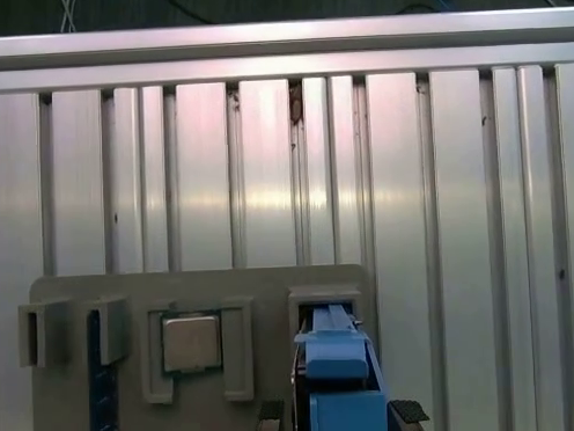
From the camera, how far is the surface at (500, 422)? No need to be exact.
Approx. 11 in.
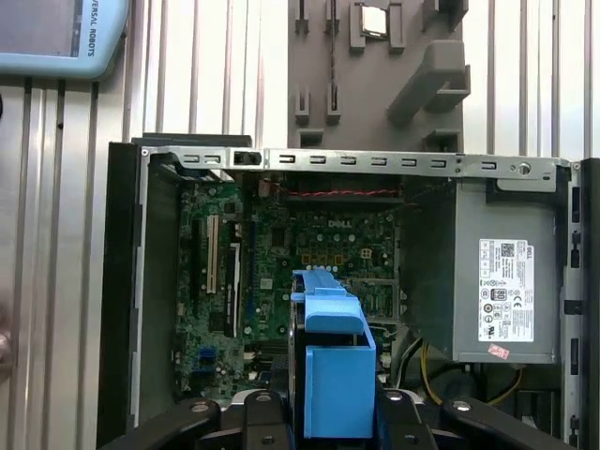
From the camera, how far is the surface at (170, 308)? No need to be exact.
Approx. 15 in.
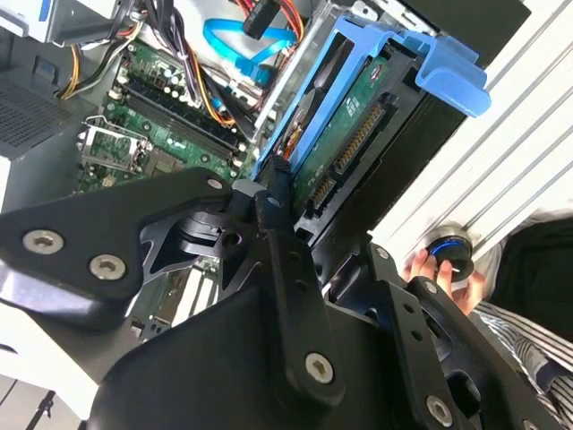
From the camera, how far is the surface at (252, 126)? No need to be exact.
Approx. 13 in.
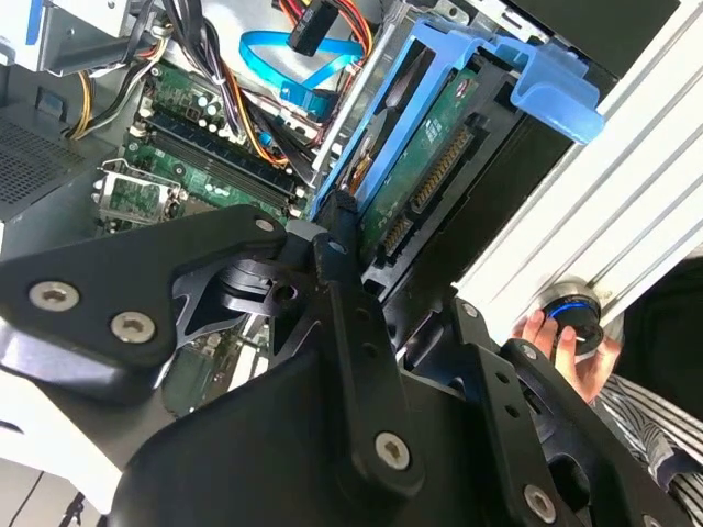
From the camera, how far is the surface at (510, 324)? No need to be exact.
Approx. 20 in.
